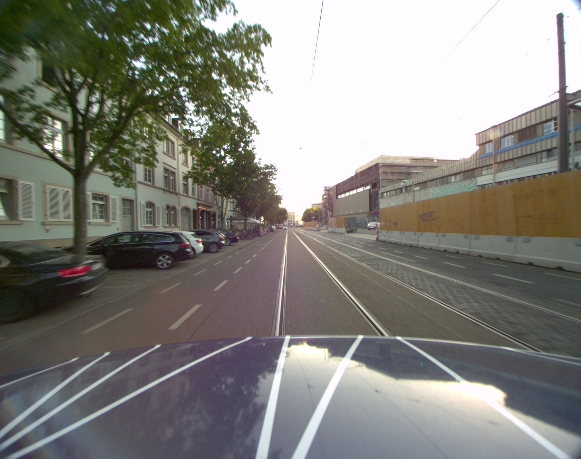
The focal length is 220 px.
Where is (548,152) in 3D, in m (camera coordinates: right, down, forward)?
(34.22, -10.16, 28.95)

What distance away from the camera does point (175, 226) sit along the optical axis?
67.0 feet

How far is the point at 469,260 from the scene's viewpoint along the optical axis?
985cm

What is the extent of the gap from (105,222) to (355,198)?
7514 centimetres

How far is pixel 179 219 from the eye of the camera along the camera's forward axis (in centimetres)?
2093

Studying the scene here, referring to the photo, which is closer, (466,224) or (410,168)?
(466,224)

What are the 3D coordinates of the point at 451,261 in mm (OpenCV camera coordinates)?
(6969, 1382, 9479)

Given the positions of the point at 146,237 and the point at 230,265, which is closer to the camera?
the point at 146,237

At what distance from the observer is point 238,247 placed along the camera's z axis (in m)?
18.1

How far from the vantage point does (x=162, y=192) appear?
59.9 feet

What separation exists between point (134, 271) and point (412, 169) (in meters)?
74.2

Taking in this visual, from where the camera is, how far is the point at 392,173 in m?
64.6

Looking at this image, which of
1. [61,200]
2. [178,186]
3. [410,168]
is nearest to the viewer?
[61,200]

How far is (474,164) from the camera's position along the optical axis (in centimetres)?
3669

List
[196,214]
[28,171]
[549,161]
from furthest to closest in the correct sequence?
[549,161]
[196,214]
[28,171]

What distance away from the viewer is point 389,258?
413 inches

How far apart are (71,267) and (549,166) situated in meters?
44.8

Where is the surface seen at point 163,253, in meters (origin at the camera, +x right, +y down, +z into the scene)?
(-4.89, 0.92, 8.20)

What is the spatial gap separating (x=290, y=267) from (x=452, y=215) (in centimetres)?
904

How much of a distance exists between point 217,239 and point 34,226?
7.76 meters

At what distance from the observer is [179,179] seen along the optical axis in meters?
21.1

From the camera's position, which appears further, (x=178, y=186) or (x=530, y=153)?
(x=530, y=153)

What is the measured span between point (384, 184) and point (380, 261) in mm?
61233
